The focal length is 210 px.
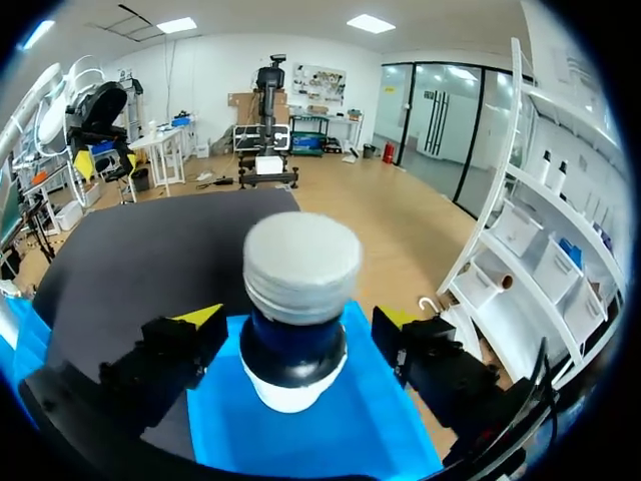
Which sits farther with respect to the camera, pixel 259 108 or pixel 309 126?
pixel 309 126

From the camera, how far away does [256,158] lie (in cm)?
222.6

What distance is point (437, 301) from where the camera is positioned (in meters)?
1.22

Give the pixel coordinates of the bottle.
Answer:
(301, 271)

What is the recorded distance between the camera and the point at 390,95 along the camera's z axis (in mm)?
3559

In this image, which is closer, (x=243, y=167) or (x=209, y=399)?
(x=209, y=399)

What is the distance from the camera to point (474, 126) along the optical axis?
6.835ft

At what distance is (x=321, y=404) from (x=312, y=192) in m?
2.29

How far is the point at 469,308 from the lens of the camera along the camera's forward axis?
0.95 metres

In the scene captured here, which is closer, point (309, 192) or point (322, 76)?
point (309, 192)

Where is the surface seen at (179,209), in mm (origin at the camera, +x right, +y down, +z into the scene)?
(-321, -62, 456)

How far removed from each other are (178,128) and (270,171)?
1325mm

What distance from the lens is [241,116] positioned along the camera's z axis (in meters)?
3.16

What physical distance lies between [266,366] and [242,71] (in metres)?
4.19

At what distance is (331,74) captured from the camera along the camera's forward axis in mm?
3341

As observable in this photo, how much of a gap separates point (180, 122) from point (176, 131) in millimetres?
674

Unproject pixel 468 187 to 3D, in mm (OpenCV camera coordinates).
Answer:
(2363, -695, 2437)

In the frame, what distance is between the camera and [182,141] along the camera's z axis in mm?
2875
